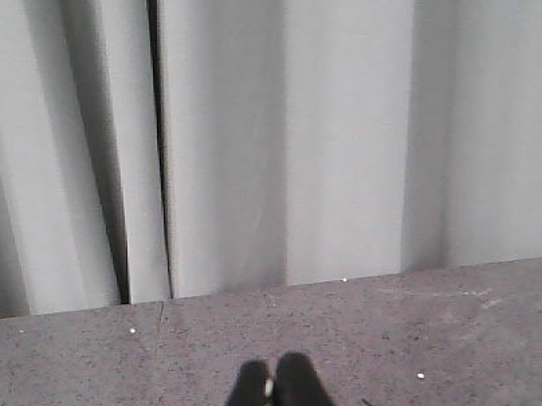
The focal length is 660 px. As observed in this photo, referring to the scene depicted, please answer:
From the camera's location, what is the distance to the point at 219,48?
597 millimetres

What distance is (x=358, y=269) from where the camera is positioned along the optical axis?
0.698 m

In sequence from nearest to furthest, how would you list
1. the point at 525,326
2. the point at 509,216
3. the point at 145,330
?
the point at 525,326
the point at 145,330
the point at 509,216

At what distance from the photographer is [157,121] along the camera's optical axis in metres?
0.617

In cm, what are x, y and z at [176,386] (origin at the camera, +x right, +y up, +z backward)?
(-7.7, -15.0, -53.4)

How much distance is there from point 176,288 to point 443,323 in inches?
10.39

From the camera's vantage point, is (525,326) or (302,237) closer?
(525,326)

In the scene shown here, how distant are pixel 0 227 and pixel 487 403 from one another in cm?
48.0

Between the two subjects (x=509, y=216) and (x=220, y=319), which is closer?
(x=220, y=319)

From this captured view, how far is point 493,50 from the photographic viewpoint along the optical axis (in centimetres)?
64.9

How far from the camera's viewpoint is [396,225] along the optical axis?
66.5cm

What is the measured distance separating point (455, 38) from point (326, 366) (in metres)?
0.339

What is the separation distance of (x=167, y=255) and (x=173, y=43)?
0.207 meters

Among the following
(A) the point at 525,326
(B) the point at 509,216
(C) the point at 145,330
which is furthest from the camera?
(B) the point at 509,216

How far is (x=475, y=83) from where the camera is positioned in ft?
2.183

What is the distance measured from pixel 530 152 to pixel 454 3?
0.552 ft

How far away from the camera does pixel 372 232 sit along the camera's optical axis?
676 millimetres

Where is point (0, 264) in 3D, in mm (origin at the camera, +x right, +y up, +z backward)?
(-277, -63, -679)

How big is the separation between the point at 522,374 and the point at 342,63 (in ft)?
1.026

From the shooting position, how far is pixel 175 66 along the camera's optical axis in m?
0.585

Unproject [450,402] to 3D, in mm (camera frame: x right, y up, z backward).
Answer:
(134, -149, -491)

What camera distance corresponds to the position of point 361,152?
647 mm

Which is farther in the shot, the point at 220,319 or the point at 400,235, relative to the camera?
the point at 400,235
